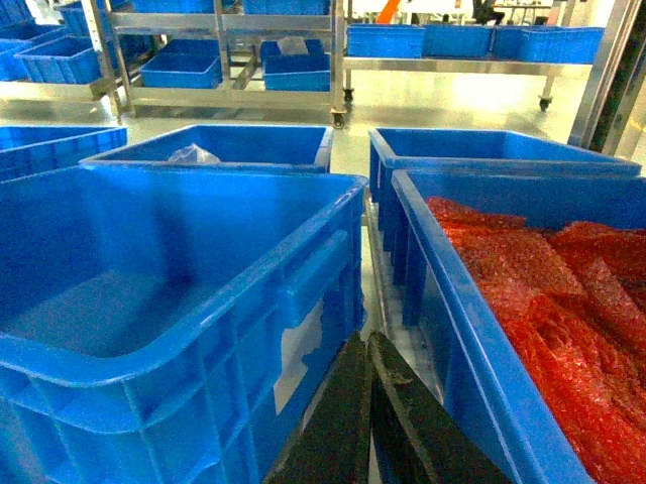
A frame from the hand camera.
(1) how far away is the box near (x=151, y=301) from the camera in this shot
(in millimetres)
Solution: Approx. 520mm.
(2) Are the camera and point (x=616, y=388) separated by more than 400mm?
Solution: No.
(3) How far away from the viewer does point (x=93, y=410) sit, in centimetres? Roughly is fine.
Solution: Approx. 16cm.
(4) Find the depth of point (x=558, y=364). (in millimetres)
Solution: Approx. 273mm.
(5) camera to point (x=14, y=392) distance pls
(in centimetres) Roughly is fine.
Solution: Approx. 18cm.
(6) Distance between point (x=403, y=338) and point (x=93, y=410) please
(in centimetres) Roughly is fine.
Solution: Approx. 37cm.
